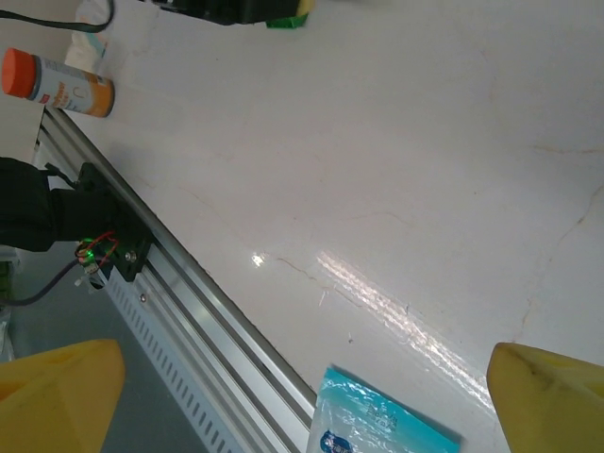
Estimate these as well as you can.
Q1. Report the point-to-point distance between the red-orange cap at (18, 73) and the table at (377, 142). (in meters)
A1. approx 0.411 metres

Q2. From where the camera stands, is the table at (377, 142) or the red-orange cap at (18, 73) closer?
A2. That's the table.

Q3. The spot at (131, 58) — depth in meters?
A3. Roughly 0.465 metres.

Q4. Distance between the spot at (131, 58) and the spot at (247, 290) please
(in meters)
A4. Somewhere around 0.346 metres.

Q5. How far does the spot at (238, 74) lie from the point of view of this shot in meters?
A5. It's 0.340 metres away.

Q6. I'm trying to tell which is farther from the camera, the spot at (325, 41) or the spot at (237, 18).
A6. The spot at (325, 41) is further.

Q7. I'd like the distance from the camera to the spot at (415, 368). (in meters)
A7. 0.231 metres or so.

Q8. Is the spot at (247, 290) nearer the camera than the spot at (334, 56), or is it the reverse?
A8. The spot at (334, 56), it seems.

